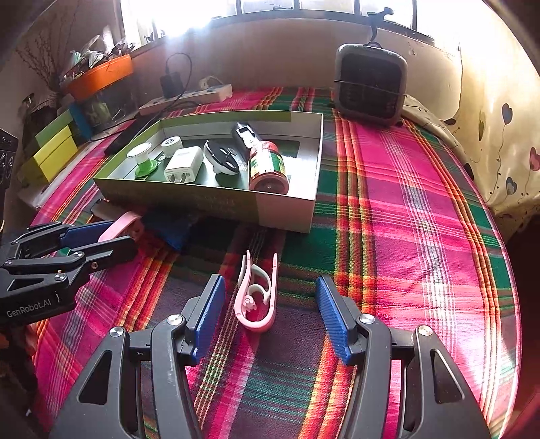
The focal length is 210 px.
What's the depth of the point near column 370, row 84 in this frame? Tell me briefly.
234 millimeters from the camera.
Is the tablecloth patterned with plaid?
Yes, the tablecloth has a plaid pattern.
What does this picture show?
Black robot grippers reach over a table with a colourful plaid cloth, on which lie a small pink looped object and an open box of assorted items.
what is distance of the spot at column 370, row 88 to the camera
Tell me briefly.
Somewhere near 238 millimeters.
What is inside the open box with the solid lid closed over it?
The box has no closed lid; its contents are visible.
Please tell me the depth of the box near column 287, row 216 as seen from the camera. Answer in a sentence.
The camera is 143 millimeters from the box near column 287, row 216.
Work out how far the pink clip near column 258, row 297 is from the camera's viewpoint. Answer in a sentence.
The depth is 121 millimeters.
